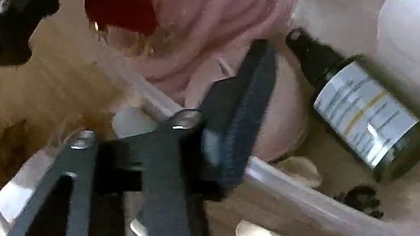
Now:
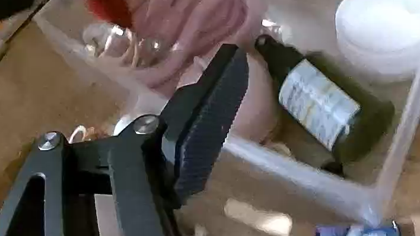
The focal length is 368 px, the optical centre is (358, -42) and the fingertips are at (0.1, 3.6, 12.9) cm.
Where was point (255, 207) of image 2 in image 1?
[272, 233]
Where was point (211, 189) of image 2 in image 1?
[221, 204]
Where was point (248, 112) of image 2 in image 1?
[274, 118]
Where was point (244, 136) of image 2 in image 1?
[265, 147]
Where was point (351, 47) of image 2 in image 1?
[395, 53]
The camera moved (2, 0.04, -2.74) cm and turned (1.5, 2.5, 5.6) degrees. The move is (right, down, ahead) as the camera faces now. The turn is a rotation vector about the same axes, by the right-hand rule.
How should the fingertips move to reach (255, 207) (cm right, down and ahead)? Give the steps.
Same point in image 1: (272, 233)
Lens distortion: too large to triangulate
Depth: about 15.7 cm
Right of the camera: about -5.5 cm
Down from the camera: about 13.2 cm
Offset = (right, down, depth) - fingertips = (-5.5, 13.2, 15.7) - (0.1, 3.6, 12.9) = (-5.6, 9.6, 2.8) cm
Would closing now pinch that exact spot? no
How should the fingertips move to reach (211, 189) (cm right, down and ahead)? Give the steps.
Same point in image 1: (221, 204)
Lens distortion: significant, but it mostly cancels in the depth
Without the rotation = (221, 204) rotated by (-1.5, -2.5, -5.6) degrees = (226, 236)
Shift in y = 236 - 189 = 47 px
Pixels from centre = 236 - (-42) = 278 px
Depth = (focal length * move down - pixels from centre * move ahead) / shift = (368 * 0.04 - 278 * (-2.74)) / 47 = (14.72 - (-761.72)) / 47 = 776.44 / 47 = 16.5 cm
Right of the camera: about -8.3 cm
Down from the camera: about 13.0 cm
Offset = (right, down, depth) - fingertips = (-8.3, 13.0, 16.5) - (0.1, 3.6, 12.9) = (-8.4, 9.4, 3.6) cm
Would closing now pinch that exact spot? no
